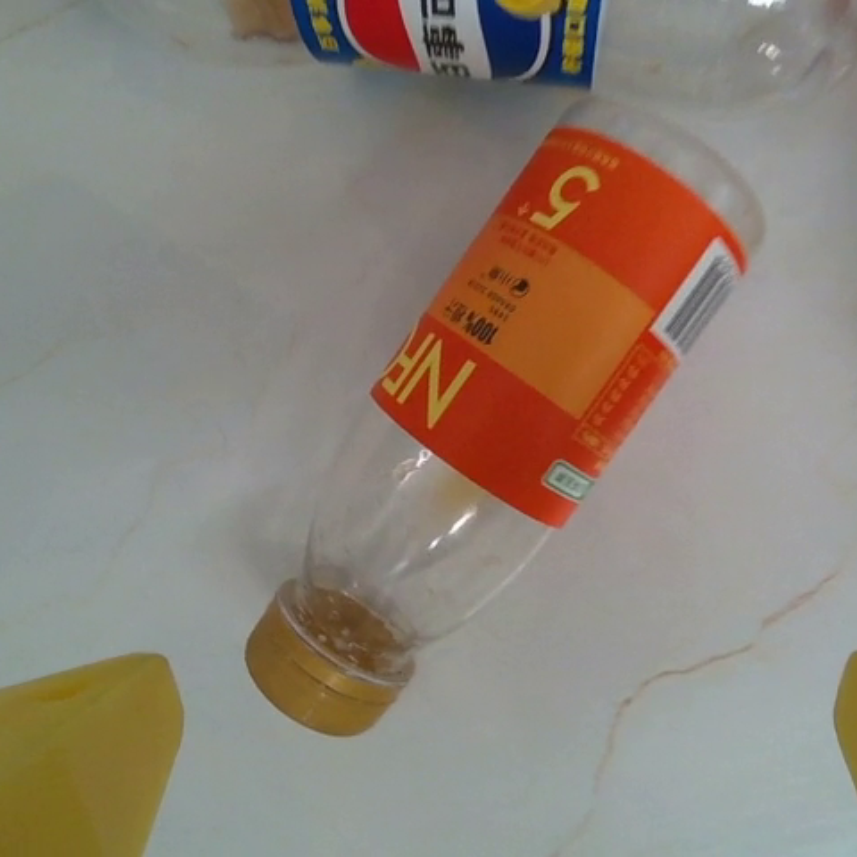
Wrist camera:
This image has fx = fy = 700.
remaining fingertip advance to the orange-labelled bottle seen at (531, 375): 67 millimeters.
